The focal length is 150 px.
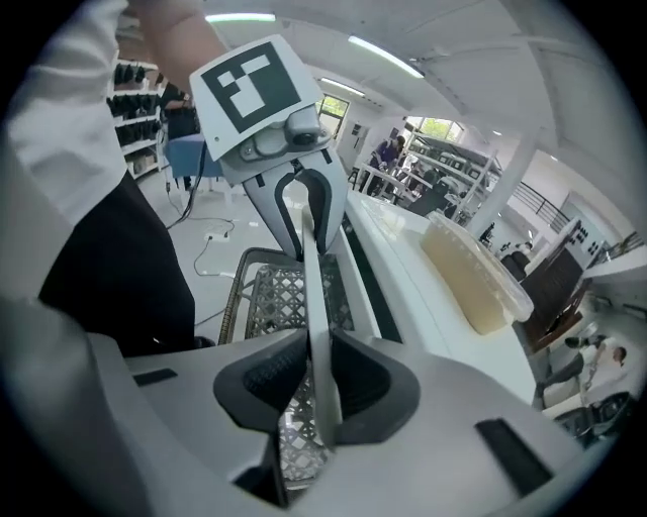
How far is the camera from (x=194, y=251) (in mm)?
1172

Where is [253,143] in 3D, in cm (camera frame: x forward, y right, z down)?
(10.7, -6.0, -9.8)

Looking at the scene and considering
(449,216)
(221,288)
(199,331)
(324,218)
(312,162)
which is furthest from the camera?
(449,216)

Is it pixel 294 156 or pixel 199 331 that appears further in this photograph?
pixel 199 331

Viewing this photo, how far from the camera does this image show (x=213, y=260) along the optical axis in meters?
1.181

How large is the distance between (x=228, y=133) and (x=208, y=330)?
3.728 feet

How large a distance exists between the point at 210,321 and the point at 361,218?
1.135m

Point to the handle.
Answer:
[311, 293]

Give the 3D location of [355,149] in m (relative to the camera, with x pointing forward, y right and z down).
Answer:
(5.061, 1.178, -4.096)

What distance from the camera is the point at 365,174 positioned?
10.219 feet

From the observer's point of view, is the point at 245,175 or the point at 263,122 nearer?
the point at 263,122

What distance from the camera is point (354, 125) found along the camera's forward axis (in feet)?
14.782

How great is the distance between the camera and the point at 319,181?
0.155m

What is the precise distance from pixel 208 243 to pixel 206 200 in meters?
0.913

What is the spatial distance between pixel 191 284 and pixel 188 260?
28.0 cm

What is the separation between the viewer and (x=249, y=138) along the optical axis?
10.4 cm

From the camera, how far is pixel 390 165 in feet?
9.803

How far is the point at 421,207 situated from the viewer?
75.25 inches
